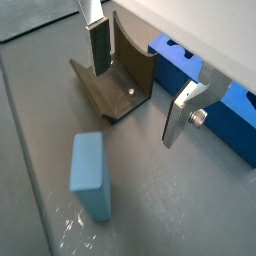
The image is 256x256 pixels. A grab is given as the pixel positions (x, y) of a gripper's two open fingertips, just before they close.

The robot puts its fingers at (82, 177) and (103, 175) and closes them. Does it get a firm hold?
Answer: No

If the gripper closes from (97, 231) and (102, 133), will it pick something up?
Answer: Yes

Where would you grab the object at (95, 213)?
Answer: [[69, 177], [116, 174]]

